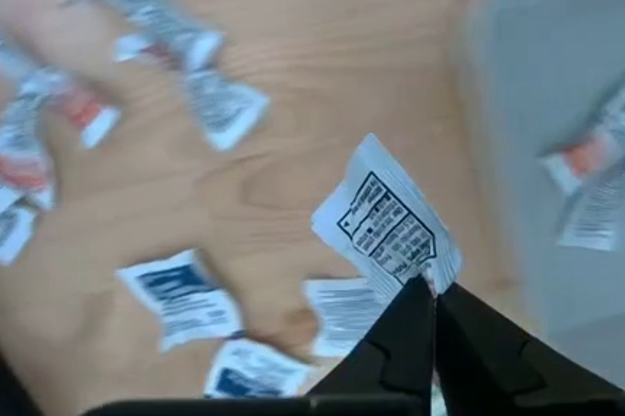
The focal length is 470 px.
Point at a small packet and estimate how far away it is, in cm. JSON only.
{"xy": [253, 371], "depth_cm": 24.7}
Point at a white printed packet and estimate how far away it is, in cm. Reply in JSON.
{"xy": [592, 223], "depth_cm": 22.8}
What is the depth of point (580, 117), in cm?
20.8
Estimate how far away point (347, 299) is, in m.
0.233
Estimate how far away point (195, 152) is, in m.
0.205
